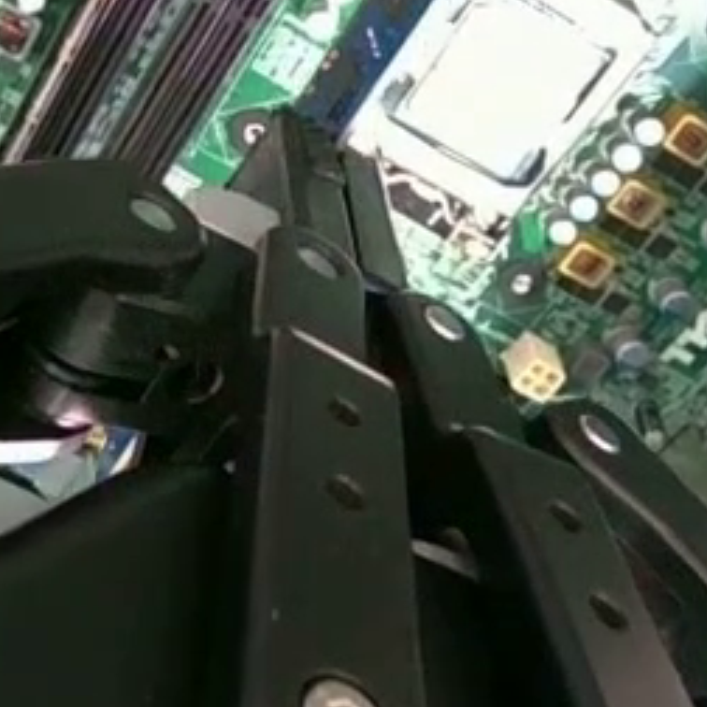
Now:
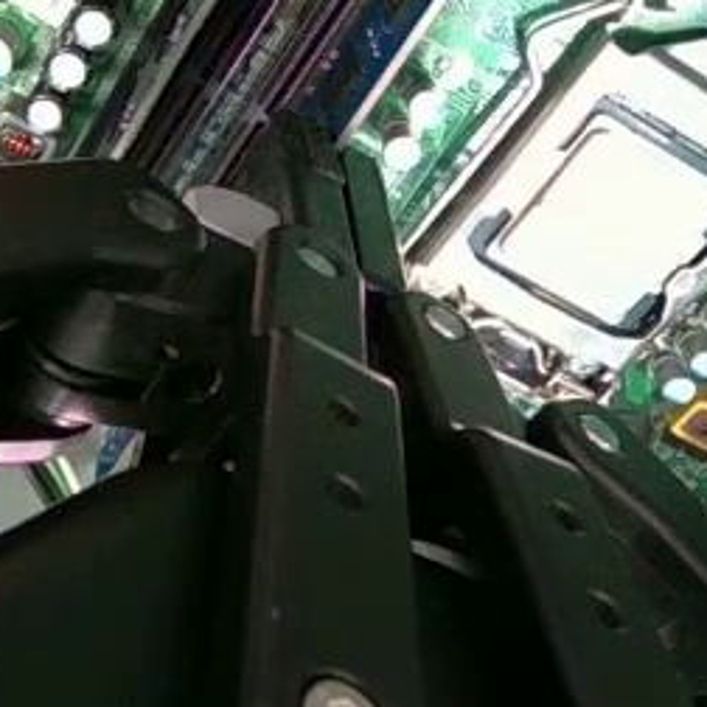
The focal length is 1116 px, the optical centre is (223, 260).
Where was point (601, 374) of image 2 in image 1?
[499, 223]
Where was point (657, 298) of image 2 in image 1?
[540, 152]
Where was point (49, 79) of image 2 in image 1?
out of view
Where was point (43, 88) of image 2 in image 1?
out of view
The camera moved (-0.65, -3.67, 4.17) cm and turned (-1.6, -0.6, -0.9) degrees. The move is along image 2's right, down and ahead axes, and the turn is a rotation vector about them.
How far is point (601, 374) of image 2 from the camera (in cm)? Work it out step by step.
Same point in image 1: (499, 223)
Lens distortion: small
With the camera's turn undone = (499, 223) rotated by (1.6, 0.6, 0.9) degrees = (513, 196)
Shift in y = 196 − 374 = -178 px
Pixels from centre = 196 − 260 = -64 px
Depth = (focal length × move down − pixels from centre × move ahead) ÷ shift = (1116 × (-3.67) − (-64) × 4.17) ÷ (-178) = (-4095.72 − (-266.88)) ÷ (-178) = -3828.84 ÷ (-178) = 21.5 cm
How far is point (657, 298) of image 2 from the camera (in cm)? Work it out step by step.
Same point in image 1: (540, 152)
Lens distortion: small
With the camera's turn undone = (540, 152) rotated by (1.6, 0.6, 0.9) degrees = (556, 125)
Shift in y = 125 − 298 = -173 px
Pixels from centre = 125 − 260 = -135 px
Depth = (focal length × move down − pixels from centre × move ahead) ÷ shift = (1116 × (-3.67) − (-135) × 4.17) ÷ (-173) = (-4095.72 − (-562.95)) ÷ (-173) = -3532.77 ÷ (-173) = 20.4 cm
